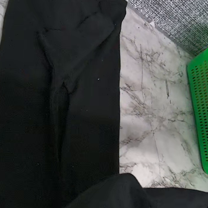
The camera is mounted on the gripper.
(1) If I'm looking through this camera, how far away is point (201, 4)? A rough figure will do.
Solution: 57 centimeters.
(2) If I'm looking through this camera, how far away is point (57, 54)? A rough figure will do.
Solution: 32 centimeters.
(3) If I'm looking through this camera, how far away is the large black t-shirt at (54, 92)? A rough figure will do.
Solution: 30 centimeters.
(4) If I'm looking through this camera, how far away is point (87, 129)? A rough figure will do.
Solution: 33 centimeters.
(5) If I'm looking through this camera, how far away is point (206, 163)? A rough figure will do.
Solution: 54 centimeters.
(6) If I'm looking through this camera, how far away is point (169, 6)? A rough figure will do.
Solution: 57 centimeters.
